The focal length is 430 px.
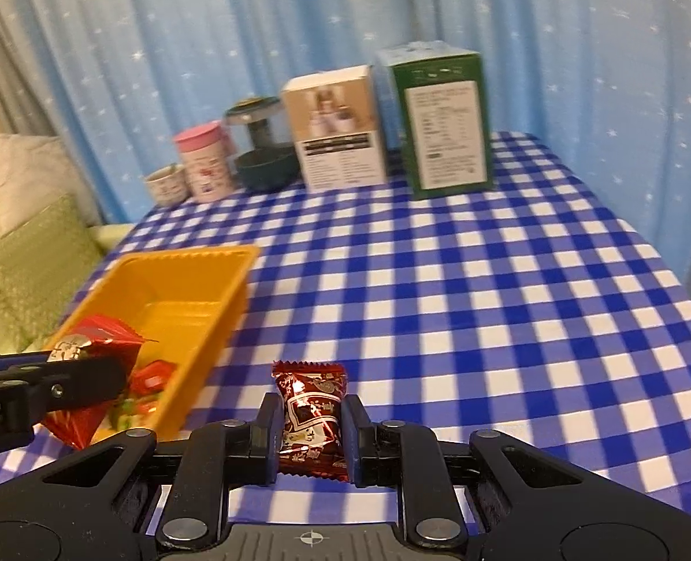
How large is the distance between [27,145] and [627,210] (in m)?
1.798

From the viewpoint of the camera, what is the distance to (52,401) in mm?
126

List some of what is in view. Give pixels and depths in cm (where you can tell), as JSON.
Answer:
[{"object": "orange tray", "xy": [237, 272]}, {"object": "dark red candy packet", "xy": [312, 415], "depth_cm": 13.5}]

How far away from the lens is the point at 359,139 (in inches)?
26.01

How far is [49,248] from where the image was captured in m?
1.111

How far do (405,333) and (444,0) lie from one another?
692 millimetres

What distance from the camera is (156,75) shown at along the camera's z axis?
1.003 m

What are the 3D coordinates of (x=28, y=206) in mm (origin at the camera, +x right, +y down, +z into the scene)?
(-1007, -253, 1099)

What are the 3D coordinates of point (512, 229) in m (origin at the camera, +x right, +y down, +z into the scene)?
(0.211, -0.065, 0.514)

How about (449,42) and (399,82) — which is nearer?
(399,82)

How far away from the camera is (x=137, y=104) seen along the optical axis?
42.04 inches

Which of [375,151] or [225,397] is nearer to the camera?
[225,397]

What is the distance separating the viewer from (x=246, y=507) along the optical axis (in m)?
0.291

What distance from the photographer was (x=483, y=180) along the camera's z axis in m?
0.602

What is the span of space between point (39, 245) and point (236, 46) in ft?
2.746

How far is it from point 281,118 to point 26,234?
92.8 centimetres

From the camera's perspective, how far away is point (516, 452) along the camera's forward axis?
0.081 meters

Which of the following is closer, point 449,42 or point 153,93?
point 449,42
